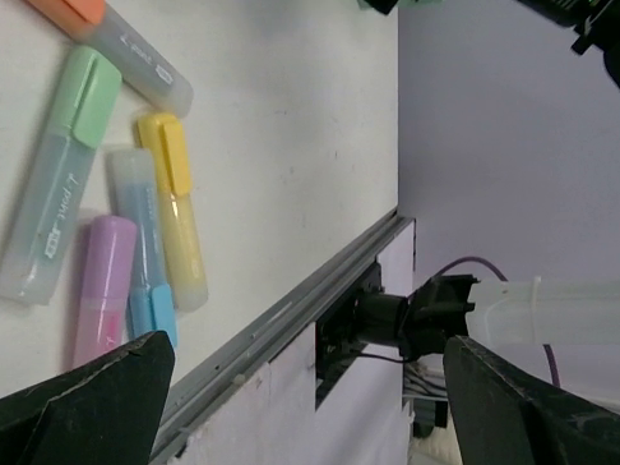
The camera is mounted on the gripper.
**Tell me how much farther the gripper must advance to line up with the orange highlighter. Report lengths in centimeters.**
14.0 cm.

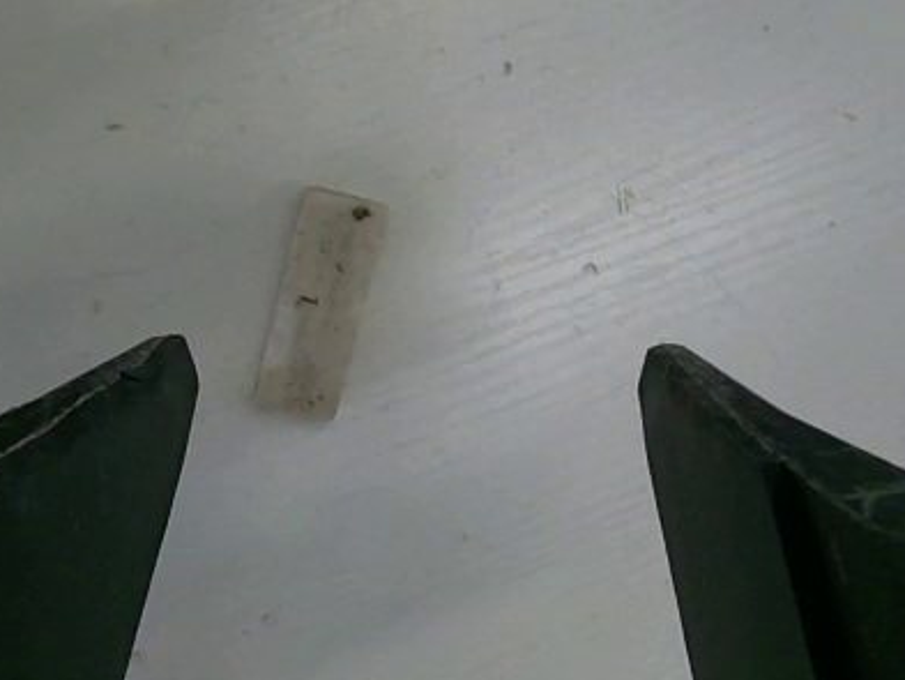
**Tell me how much farther the gripper must advance to line up with the small eraser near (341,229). Report lengths in centimeters.**
5.8 cm.

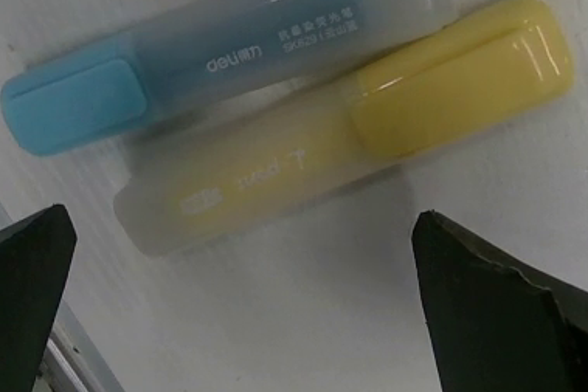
**Tell me how much farther the gripper must advance to line up with the cap near (86,96). Report lengths in centimeters.**
2.3 cm.

